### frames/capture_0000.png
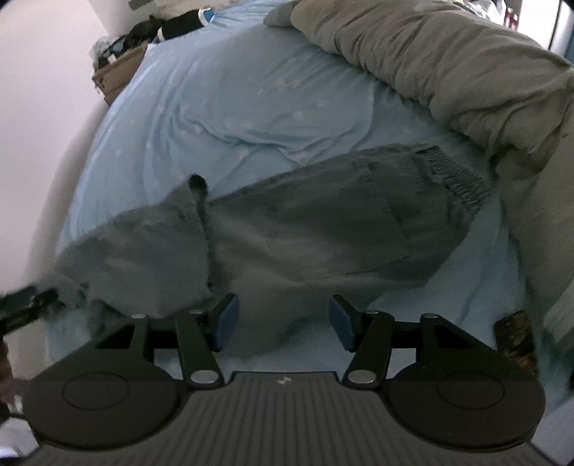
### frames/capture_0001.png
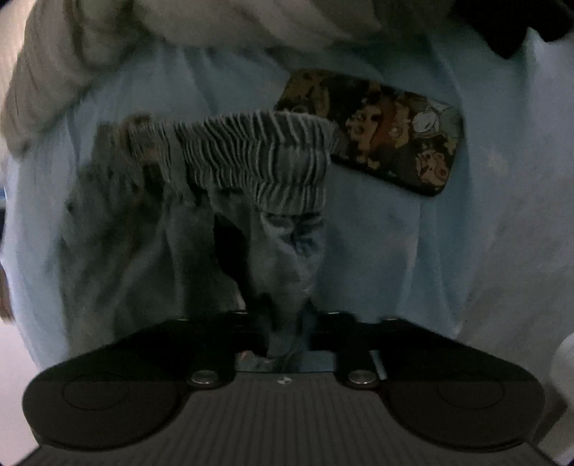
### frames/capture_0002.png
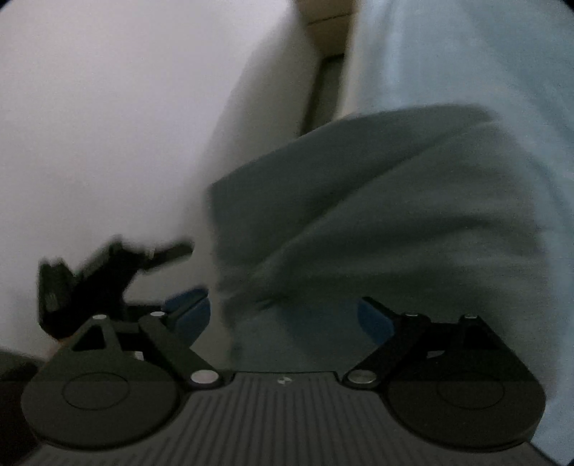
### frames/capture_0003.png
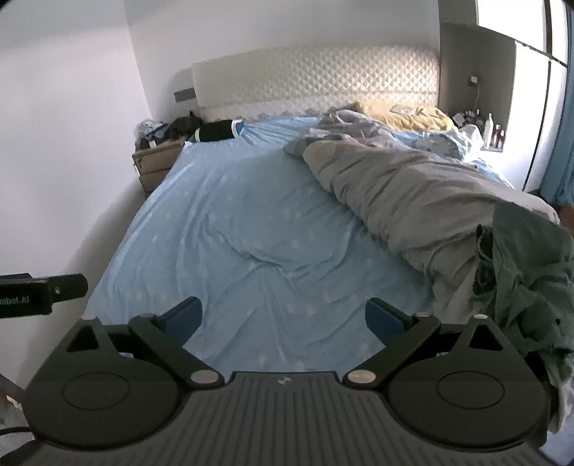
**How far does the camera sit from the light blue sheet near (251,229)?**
85.2cm

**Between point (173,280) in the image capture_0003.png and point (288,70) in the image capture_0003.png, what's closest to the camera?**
Point (173,280) in the image capture_0003.png

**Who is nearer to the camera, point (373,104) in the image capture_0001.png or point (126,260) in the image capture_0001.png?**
Point (373,104) in the image capture_0001.png

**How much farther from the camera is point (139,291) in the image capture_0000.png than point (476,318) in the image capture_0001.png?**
21.7cm

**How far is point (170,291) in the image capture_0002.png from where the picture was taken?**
73.5cm

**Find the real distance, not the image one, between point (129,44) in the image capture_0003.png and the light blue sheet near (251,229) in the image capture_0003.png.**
181.8cm

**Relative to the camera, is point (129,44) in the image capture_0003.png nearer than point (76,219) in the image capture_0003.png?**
No

